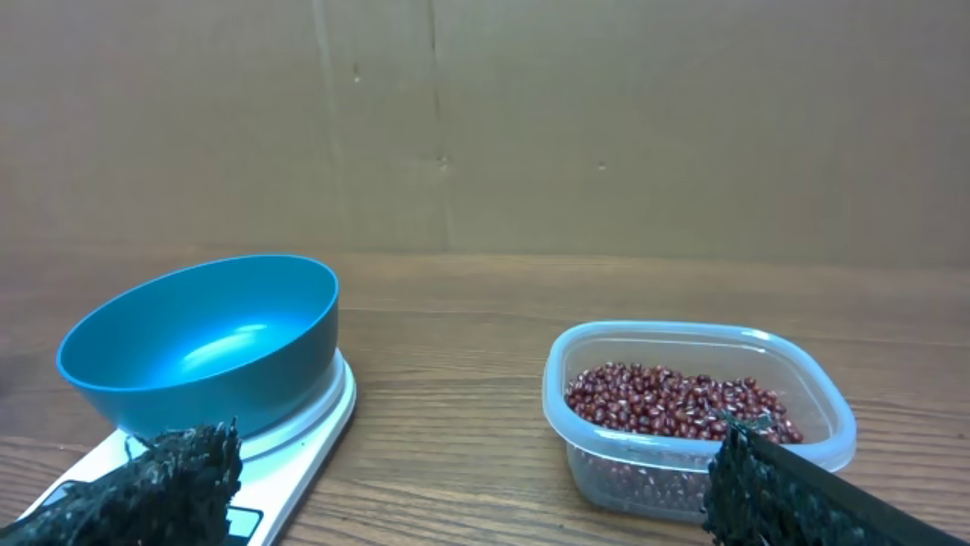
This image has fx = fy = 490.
Wrist camera up/down from the gripper's centerline toward the white scale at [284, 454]	down
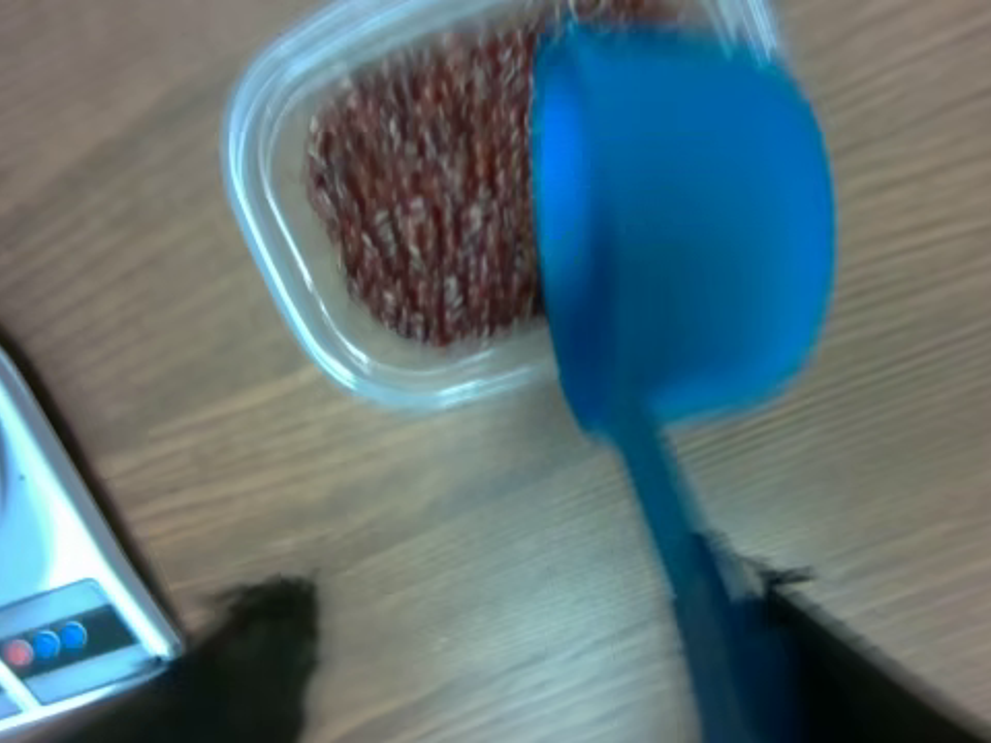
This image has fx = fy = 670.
Wrist camera up/down from the gripper's centerline toward the white scale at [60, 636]	down
